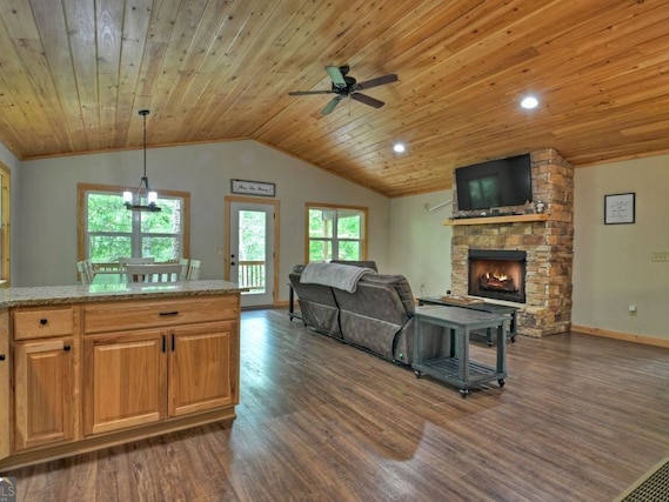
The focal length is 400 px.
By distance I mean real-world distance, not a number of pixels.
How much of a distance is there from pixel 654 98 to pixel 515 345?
2.97 m

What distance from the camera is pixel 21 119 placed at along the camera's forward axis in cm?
377

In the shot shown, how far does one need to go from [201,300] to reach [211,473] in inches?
38.7

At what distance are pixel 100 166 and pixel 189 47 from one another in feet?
12.4

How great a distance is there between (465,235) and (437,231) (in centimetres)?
113

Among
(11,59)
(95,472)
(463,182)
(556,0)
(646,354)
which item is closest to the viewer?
(95,472)

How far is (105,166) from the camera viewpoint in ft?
19.6

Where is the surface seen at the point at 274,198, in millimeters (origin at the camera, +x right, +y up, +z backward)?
(-1148, 1007, -7535)

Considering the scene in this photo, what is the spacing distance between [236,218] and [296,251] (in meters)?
1.35

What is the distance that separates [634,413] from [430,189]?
5.52 meters

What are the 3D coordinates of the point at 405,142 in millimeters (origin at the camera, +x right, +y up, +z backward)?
(1069, 1653, -6139)

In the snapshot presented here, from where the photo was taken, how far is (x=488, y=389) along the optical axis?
11.1 ft

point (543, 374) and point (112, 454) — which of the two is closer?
point (112, 454)

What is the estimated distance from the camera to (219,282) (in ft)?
9.44

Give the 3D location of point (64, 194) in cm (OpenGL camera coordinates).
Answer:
(-398, 83, -569)

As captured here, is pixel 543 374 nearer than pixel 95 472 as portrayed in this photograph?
No

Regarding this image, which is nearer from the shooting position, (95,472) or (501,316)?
(95,472)

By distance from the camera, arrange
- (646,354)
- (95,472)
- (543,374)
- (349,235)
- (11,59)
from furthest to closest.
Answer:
(349,235) > (646,354) > (543,374) > (11,59) > (95,472)

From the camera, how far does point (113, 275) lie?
553cm

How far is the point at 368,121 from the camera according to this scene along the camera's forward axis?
5.66 m

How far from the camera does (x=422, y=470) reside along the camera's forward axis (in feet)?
7.06

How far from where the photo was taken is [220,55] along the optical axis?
3.40 meters

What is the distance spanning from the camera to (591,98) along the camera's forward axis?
4.25 meters
